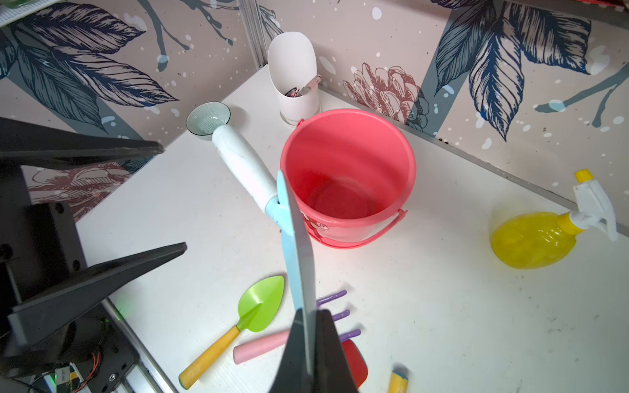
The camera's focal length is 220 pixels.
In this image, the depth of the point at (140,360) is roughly 15.5 inches.
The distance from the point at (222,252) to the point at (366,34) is 23.3 inches.
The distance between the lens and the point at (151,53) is 21.4 inches.
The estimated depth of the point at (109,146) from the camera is 5.3 inches.
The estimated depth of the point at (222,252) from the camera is 18.6 inches.
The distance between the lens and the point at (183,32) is 22.8 inches.
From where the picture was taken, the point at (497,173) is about 21.2 inches away.
